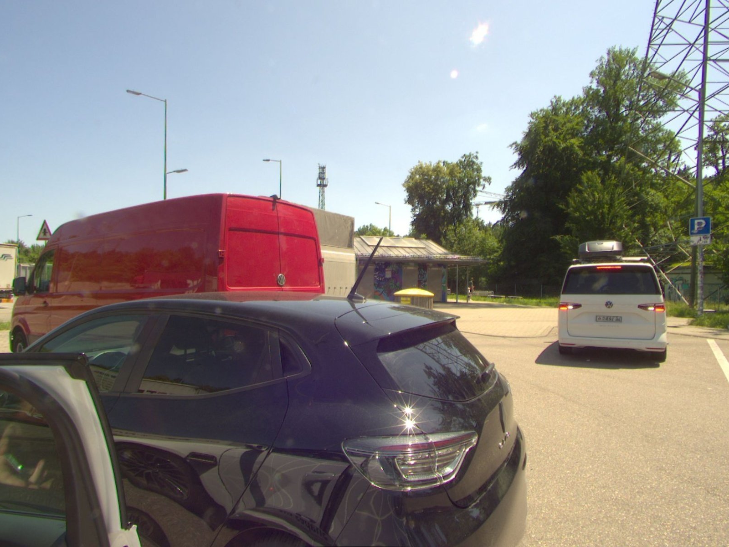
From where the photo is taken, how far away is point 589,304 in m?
8.61

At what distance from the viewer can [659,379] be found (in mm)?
7072

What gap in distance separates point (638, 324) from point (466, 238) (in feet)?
132

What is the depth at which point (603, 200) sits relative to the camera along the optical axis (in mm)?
32042

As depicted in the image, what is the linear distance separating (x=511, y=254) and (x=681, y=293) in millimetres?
21703

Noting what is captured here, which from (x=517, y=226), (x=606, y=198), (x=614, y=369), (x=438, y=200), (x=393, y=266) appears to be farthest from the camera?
(x=438, y=200)

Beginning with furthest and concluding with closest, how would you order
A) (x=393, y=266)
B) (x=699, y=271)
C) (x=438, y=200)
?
(x=438, y=200) > (x=699, y=271) > (x=393, y=266)

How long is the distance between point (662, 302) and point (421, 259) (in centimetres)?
2019

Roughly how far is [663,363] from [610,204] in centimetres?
2744

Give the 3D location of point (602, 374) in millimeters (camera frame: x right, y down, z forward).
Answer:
(4026, 1617, 7513)

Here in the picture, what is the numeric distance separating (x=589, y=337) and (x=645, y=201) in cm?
4881

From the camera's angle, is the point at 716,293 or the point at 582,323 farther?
the point at 716,293

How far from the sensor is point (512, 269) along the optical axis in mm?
57395

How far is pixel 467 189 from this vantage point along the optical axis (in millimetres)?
63661

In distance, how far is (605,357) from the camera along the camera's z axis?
9236mm

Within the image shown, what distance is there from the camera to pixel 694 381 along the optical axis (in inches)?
271

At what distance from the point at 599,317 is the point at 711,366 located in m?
2.08

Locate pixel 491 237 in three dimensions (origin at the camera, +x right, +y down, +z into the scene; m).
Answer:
(20.98, -5.61, 72.77)

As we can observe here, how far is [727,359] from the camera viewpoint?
8.99 metres

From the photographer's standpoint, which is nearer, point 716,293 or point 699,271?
point 716,293

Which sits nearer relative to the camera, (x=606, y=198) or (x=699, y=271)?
(x=606, y=198)

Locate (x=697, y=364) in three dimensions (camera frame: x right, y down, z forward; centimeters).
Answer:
(625, 163, 836)

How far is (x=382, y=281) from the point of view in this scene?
29.5 meters
